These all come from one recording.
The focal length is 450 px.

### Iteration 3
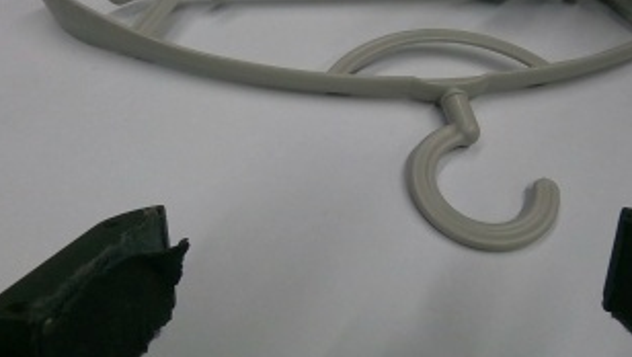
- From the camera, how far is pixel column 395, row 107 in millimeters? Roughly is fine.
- The distance from the camera to pixel column 395, row 107 is 234 millimetres.
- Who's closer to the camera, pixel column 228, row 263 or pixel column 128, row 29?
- Of the two, pixel column 228, row 263 and pixel column 128, row 29, the one nearest the camera is pixel column 228, row 263.
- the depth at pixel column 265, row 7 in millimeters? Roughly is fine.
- From the viewpoint of this photo, pixel column 265, row 7 is 293 millimetres away.
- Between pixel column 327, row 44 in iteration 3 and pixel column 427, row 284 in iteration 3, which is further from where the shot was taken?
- Of pixel column 427, row 284 in iteration 3 and pixel column 327, row 44 in iteration 3, the more remote from the camera is pixel column 327, row 44 in iteration 3.

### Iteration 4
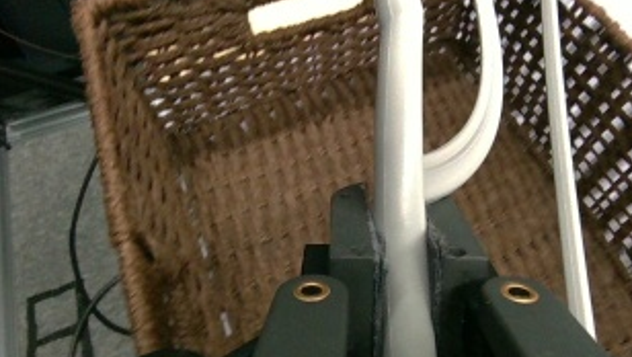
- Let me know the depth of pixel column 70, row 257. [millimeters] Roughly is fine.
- From the viewpoint of this photo, pixel column 70, row 257 is 1322 millimetres away.
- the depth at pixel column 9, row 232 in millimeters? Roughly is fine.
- The estimated depth of pixel column 9, row 232 from the camera is 1397 millimetres.
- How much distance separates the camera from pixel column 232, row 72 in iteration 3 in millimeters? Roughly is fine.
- Relative to the camera, pixel column 232, row 72 in iteration 3 sits at a depth of 244 millimetres.
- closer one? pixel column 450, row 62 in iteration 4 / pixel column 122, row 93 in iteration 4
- Of pixel column 122, row 93 in iteration 4 and pixel column 450, row 62 in iteration 4, the one nearer the lens is pixel column 122, row 93 in iteration 4.
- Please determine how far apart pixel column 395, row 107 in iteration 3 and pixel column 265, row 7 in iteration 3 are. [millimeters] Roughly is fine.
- The vector from pixel column 395, row 107 in iteration 3 to pixel column 265, row 7 in iteration 3 has a length of 120 millimetres.
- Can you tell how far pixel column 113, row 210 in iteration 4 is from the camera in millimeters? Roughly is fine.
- The depth of pixel column 113, row 210 in iteration 4 is 198 millimetres.
